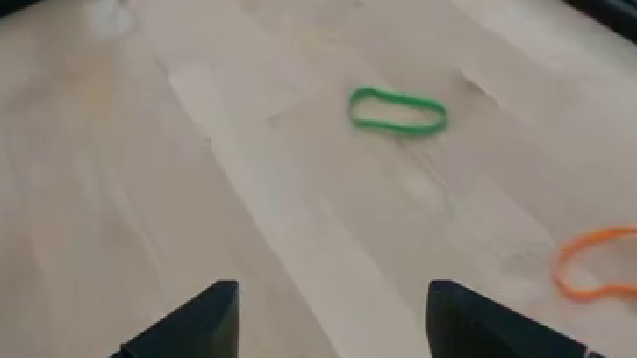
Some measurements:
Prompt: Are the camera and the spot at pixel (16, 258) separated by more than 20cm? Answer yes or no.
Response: Yes.

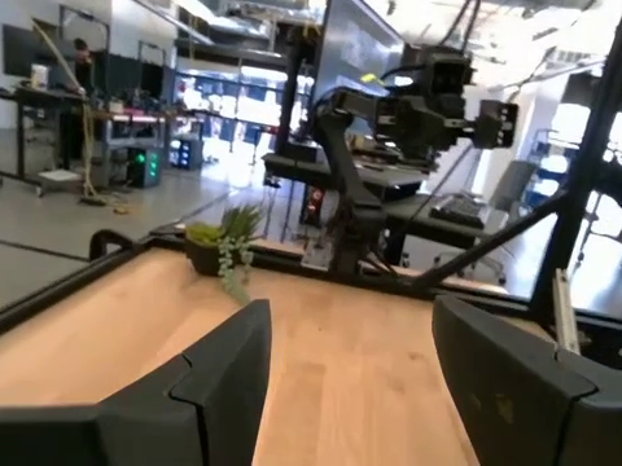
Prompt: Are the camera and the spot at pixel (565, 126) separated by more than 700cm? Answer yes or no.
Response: No.

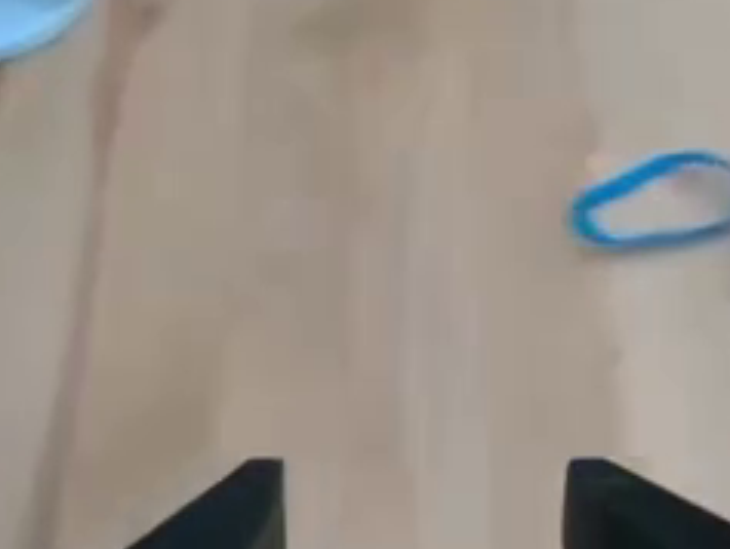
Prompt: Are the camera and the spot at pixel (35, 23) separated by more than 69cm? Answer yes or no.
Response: No.

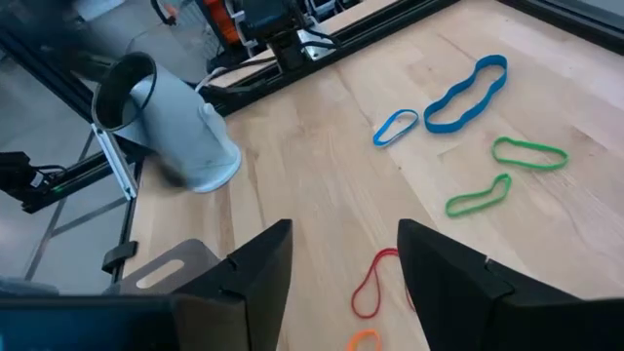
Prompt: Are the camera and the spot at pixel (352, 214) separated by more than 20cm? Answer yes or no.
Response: Yes.

